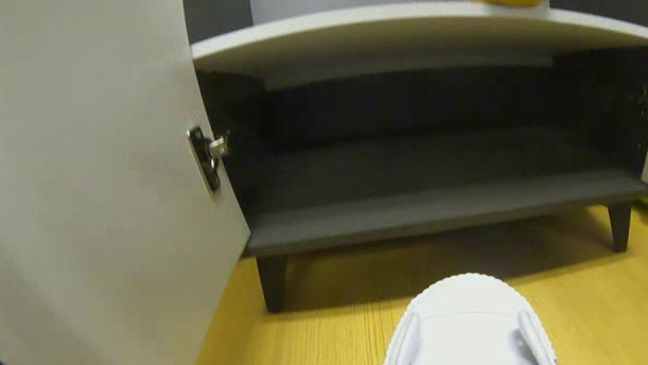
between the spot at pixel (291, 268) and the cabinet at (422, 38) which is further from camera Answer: the spot at pixel (291, 268)
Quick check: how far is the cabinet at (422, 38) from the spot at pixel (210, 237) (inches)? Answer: 12.6in
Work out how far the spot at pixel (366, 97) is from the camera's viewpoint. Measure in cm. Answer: 53.5cm
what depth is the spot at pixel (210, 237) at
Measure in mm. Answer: 267mm
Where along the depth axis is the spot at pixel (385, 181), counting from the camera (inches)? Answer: 15.3in
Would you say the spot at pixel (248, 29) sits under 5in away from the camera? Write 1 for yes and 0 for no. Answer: 0
